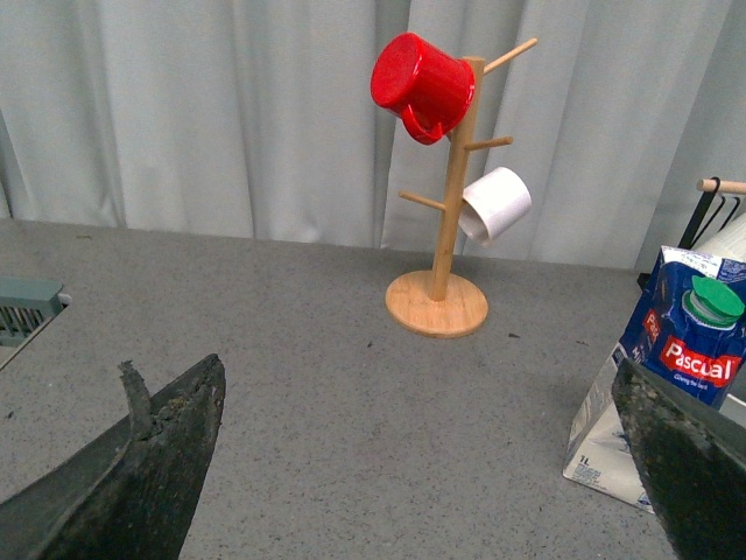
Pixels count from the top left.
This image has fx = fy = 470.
If a second camera were placed far out along the first camera's view direction, facing back at it, which object would it see as closer, the red mug or the wooden mug tree?
the wooden mug tree
If the red mug were put where the wooden mug tree is and the wooden mug tree where the red mug is, would the wooden mug tree be moving away from the camera?
no
To group a napkin with the cup, which side of the photo, left or right, should it be placed on?
right
Would rotating the camera to the right push the cup further from the centre of view?
no
